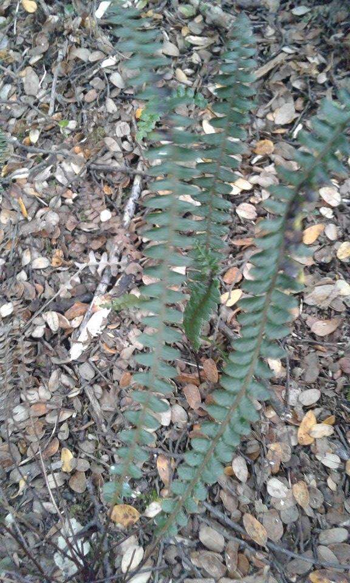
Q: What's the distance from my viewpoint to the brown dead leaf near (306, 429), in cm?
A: 65.0cm
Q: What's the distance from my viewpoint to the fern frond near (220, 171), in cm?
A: 58.4cm
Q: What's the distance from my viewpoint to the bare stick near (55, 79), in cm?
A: 82.3cm
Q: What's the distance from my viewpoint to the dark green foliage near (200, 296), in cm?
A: 59.4cm
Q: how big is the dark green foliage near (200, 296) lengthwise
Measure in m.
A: 0.080m
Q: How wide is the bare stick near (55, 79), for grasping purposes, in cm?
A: 0.4cm
